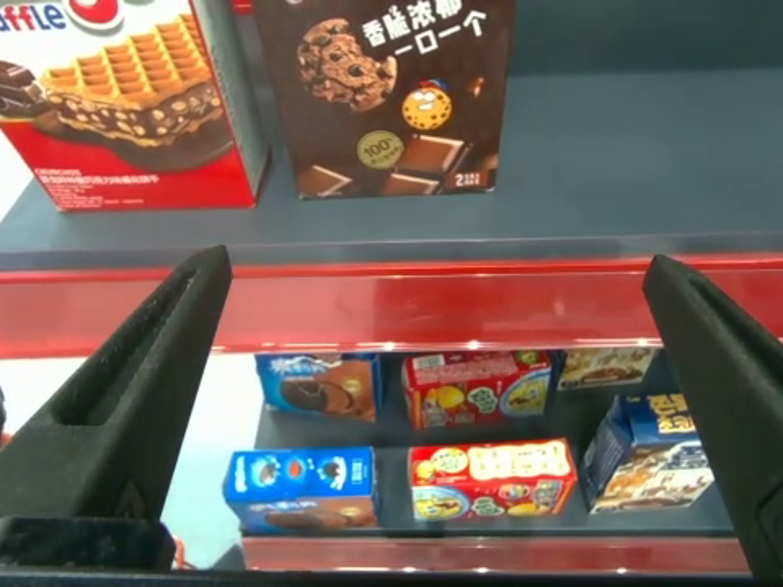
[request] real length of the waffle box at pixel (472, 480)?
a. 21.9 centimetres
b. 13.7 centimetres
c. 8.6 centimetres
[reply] b. 13.7 centimetres
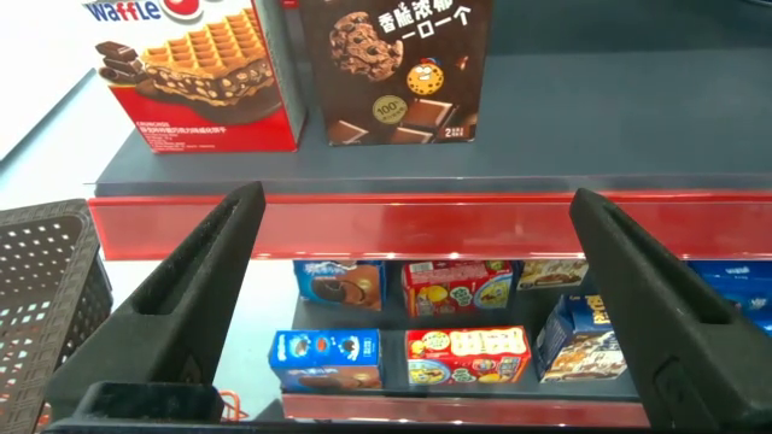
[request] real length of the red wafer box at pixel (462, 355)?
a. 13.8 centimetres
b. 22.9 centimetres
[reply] a. 13.8 centimetres
